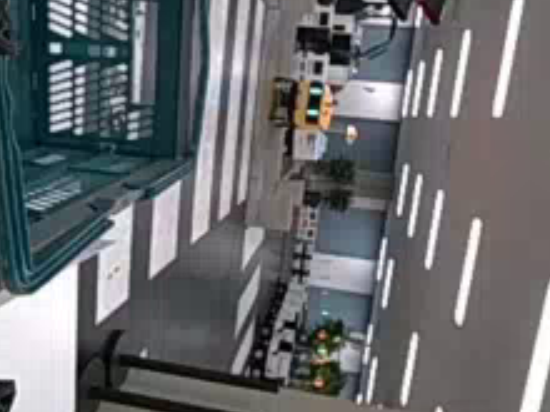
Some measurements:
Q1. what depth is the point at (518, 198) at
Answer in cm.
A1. about 517 centimetres

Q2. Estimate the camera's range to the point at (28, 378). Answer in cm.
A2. about 54 centimetres

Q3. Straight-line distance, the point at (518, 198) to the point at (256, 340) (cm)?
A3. about 552 centimetres

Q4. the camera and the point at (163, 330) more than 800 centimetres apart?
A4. no

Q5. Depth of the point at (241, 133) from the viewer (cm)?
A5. about 561 centimetres

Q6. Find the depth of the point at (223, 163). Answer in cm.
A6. about 496 centimetres

